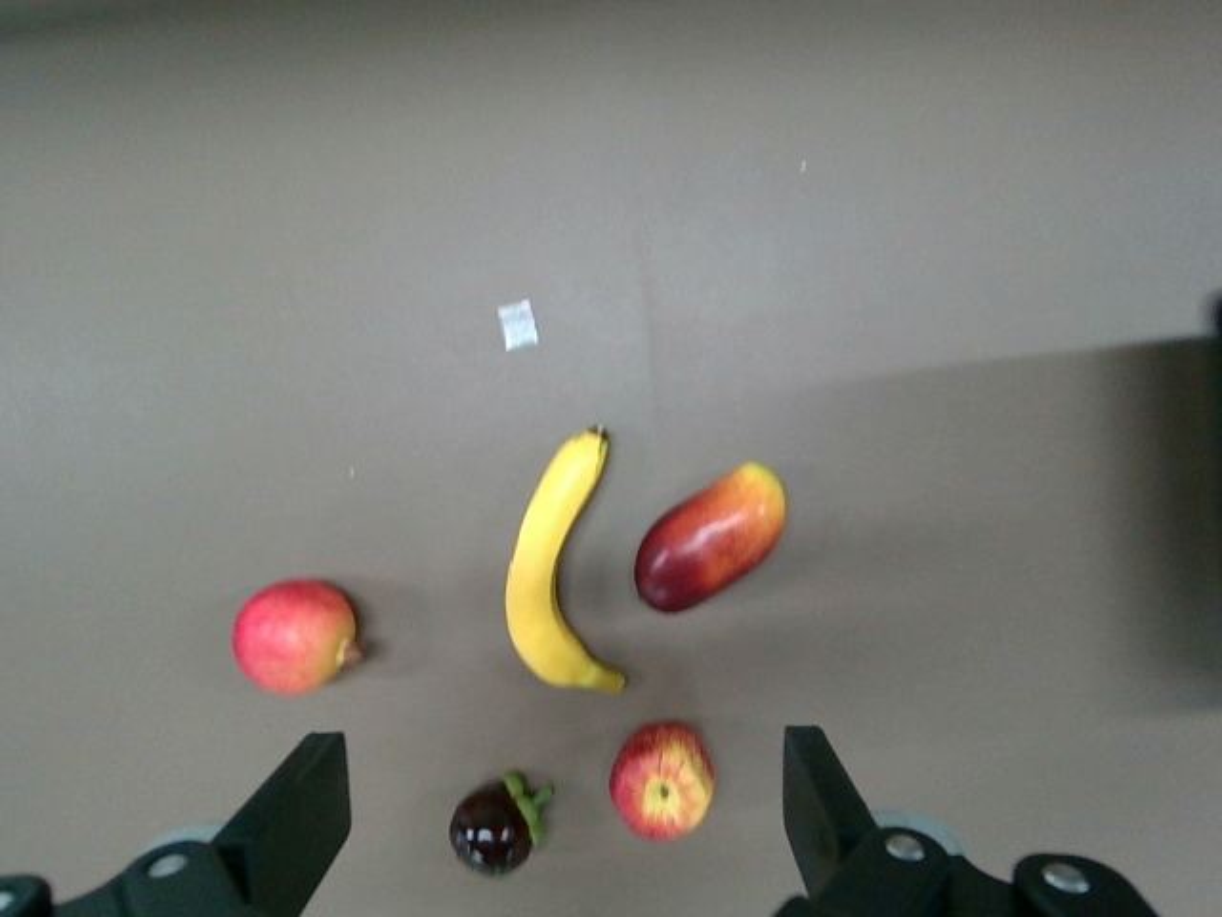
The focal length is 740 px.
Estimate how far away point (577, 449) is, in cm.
50.4
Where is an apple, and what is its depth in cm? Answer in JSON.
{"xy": [663, 780], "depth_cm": 48.9}
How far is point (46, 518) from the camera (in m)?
0.558
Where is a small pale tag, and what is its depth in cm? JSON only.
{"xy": [514, 325], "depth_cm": 52.9}
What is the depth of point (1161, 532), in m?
0.521
